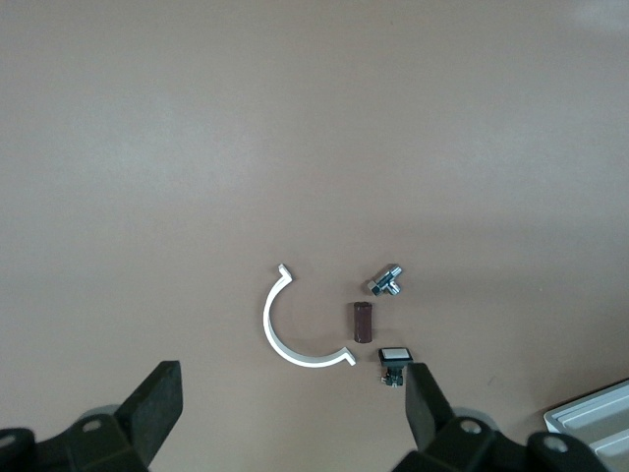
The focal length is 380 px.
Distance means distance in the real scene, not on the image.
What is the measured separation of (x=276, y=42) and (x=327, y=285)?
38.0cm

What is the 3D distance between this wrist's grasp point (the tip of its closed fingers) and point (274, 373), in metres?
0.503

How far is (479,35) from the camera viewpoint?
57.3 cm

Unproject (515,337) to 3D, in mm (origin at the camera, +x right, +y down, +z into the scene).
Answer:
(335, 165, 642)

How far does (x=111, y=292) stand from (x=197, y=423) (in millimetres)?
263

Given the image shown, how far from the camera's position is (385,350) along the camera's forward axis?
626 mm

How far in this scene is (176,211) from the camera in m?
0.596

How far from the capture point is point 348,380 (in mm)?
642

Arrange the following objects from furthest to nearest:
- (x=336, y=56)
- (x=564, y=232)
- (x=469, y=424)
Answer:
(x=564, y=232)
(x=336, y=56)
(x=469, y=424)

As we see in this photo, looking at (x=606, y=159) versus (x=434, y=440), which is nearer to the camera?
(x=434, y=440)

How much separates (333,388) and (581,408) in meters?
0.421

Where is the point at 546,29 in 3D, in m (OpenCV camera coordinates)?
(0.349, -0.321, 0.575)

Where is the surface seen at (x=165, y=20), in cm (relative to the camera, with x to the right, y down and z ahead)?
(-22.4, -32.4, 55.6)

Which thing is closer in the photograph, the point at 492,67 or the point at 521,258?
the point at 492,67

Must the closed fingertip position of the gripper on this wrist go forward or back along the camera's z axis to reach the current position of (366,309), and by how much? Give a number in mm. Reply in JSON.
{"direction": "forward", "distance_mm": 441}

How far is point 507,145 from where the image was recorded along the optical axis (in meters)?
0.597

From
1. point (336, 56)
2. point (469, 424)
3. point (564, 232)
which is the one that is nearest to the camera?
point (469, 424)

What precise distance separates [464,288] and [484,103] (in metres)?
0.294

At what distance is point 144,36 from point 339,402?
2.146ft

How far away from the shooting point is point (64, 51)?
1.832ft

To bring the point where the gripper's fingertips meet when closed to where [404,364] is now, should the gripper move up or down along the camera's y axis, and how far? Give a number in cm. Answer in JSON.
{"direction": "down", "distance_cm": 13.7}

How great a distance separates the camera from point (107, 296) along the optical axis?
2.004 feet

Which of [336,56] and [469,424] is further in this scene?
[336,56]

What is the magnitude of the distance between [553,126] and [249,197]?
0.492m

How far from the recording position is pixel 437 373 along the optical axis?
646 mm

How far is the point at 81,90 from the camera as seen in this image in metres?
0.566

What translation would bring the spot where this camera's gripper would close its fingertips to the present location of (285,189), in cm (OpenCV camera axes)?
(-4.0, -14.2, 43.2)
